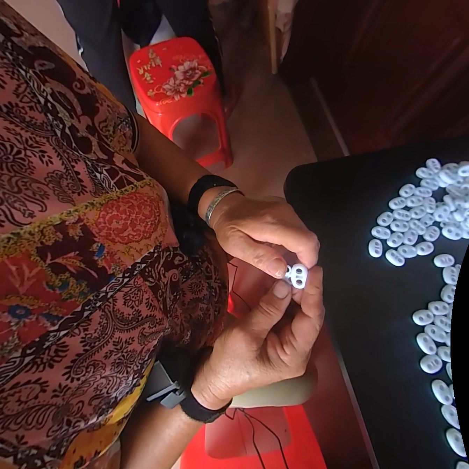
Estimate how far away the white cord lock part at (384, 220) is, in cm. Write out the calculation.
Edges: (379, 225), (391, 213)
Real span ≈ 2.2 cm
Span in pixels = sqrt((391 - 379)^2 + (225 - 213)^2) = 17 px
Focal length ≈ 230 px
Depth = focal length * real span / span in pixels = 230 * 2.2 / 17 = 29.8 cm
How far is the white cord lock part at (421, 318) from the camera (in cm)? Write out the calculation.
Edges: (412, 317), (434, 317)
Real span ≈ 2.5 cm
Span in pixels = 434 - 412 = 22 px
Depth = focal length * real span / span in pixels = 230 * 2.5 / 22 = 26.1 cm
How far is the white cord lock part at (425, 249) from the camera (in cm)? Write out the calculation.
Edges: (415, 248), (434, 248)
Real span ≈ 2.4 cm
Span in pixels = 434 - 415 = 19 px
Depth = focal length * real span / span in pixels = 230 * 2.4 / 19 = 29.1 cm
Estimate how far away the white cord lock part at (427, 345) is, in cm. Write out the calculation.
Edges: (418, 334), (434, 354)
Real span ≈ 2.9 cm
Span in pixels = sqrt((434 - 418)^2 + (354 - 334)^2) = 26 px
Depth = focal length * real span / span in pixels = 230 * 2.9 / 26 = 25.7 cm
